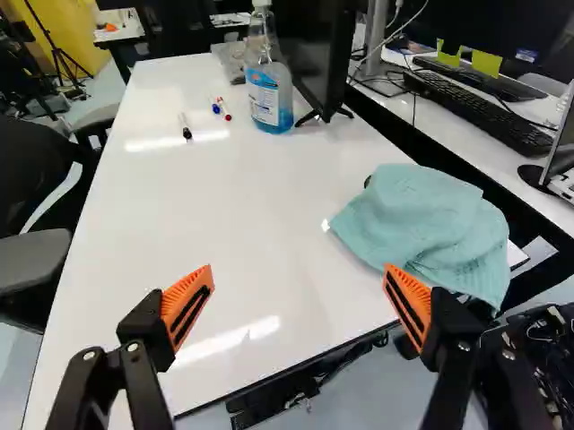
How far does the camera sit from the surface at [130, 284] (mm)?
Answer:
265 mm
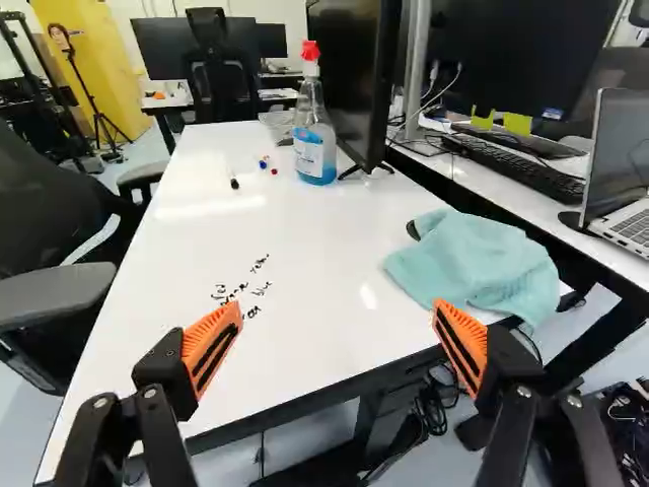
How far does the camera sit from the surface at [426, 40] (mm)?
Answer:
671 mm
